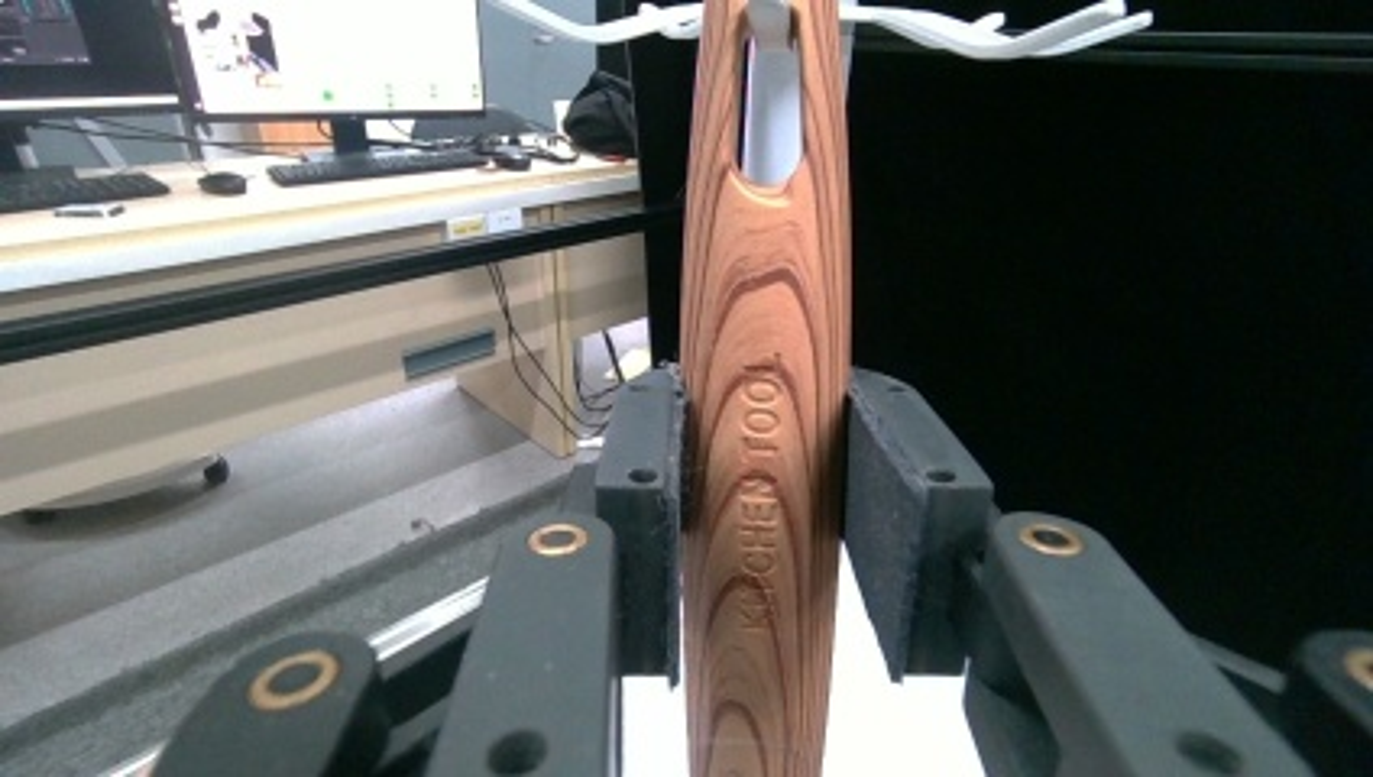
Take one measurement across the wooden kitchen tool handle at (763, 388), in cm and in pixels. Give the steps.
True size ≈ 2.2 cm
Edges: (688, 388), (846, 388)
Apparent size = 846 - 688 = 158 px
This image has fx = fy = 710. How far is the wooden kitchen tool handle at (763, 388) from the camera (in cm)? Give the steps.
Depth = focal length · true size / apparent size = 710 · 2.2 / 158 = 9.9 cm
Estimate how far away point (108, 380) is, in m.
1.141
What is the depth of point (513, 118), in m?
2.141
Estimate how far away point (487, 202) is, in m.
1.404
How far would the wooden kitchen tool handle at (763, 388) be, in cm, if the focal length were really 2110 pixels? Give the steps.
Depth = focal length · true size / apparent size = 2110 · 2.2 / 158 = 29.4 cm
